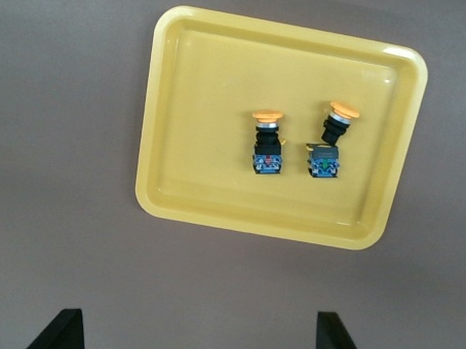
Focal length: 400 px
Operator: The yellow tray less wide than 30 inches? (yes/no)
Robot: yes
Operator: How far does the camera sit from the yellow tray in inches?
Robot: 20.4 inches
